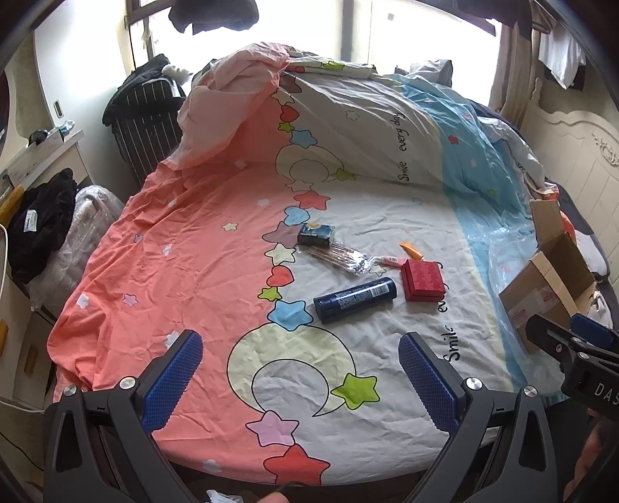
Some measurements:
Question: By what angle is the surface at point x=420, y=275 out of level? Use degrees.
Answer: 1

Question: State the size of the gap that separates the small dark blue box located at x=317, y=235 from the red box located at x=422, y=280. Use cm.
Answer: 13.8

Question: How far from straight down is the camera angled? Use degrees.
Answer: 40

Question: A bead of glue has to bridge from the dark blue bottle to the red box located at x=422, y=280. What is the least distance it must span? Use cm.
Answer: 2.3

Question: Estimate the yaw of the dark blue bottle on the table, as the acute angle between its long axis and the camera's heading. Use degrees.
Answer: 68

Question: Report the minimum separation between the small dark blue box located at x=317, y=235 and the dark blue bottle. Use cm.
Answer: 10.5

